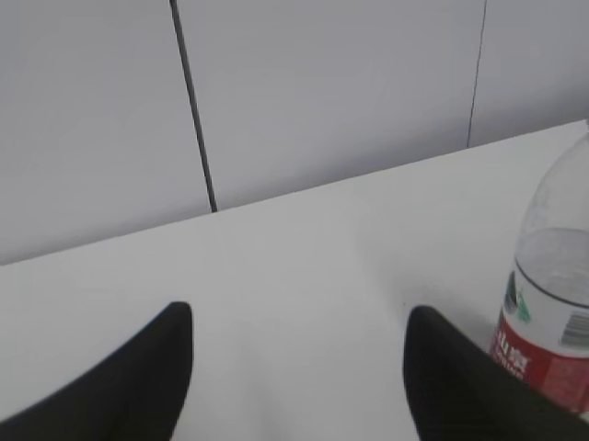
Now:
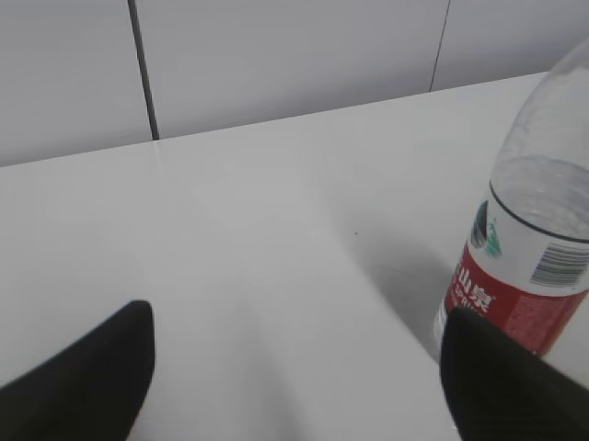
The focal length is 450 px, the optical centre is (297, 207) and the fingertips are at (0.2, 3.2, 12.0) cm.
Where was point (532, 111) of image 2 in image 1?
[548, 192]
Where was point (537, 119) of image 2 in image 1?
[553, 197]
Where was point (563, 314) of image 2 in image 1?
out of view
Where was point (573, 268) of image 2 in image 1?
out of view
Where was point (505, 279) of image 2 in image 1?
[537, 342]
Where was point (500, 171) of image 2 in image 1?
[522, 245]
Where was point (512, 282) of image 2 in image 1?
[543, 345]
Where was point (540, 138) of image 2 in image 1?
[560, 211]
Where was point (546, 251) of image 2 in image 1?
[570, 318]
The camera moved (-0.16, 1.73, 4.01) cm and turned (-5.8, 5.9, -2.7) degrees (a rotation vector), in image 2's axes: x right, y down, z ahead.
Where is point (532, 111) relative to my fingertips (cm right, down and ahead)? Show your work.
In image 1: (548, 192)
Lens distortion: small
Corrected for the turn = (548, 192) rotated by (5.8, -5.9, 2.7) degrees = (493, 158)
Parallax in y = 158 - 111 = 47 px
Pixels from centre = 158 - 207 = -49 px
Depth = (focal length * move down - pixels from centre * move ahead) / parallax = (450 * 1.73 - (-49) * 4.01) / 47 = (778.5 - (-196.49)) / 47 = 974.99 / 47 = 20.7 cm
Right of the camera = (x - centre x) * depth / focal length = (532 - 297) * 20.7 / 450 = 10.8 cm
Down from the camera = (y - centre y) * depth / focal length = (111 - 207) * 20.7 / 450 = -4.4 cm
Offset = (right, down, depth) - fingertips = (10.8, -4.4, 20.7) - (0.2, 3.2, 12.0) = (10.6, -7.6, 8.7) cm
Between the fingers? no
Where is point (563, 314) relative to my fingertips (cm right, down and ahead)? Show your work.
In image 1: out of view, so can't triangulate
Depth by eye ~ 22.6 cm
Right of the camera ~ 13.2 cm
Down from the camera ~ 5.3 cm
Offset = (right, down, depth) - fingertips = (13.2, 5.3, 22.6) - (0.2, 3.2, 12.0) = (13.0, 2.1, 10.6) cm
Between the fingers? no
